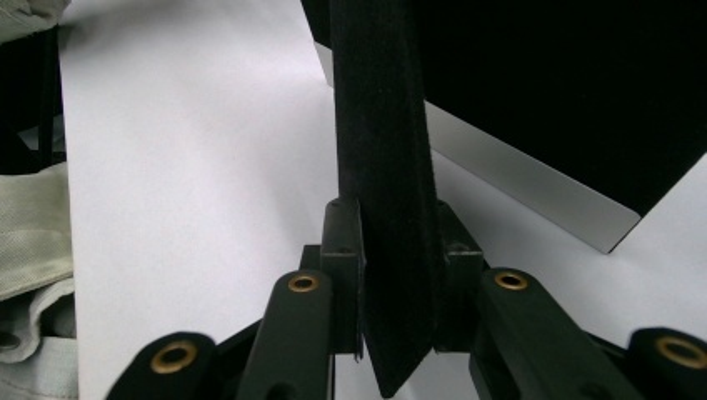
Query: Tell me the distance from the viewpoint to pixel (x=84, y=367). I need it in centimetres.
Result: 14.4 centimetres
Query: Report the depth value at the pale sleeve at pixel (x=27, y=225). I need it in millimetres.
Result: 205 millimetres
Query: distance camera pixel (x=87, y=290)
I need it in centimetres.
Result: 16.3 centimetres
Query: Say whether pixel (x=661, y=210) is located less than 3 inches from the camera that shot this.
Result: no
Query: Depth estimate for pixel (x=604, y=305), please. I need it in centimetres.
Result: 12.2 centimetres
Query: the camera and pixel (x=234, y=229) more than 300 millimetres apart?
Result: no
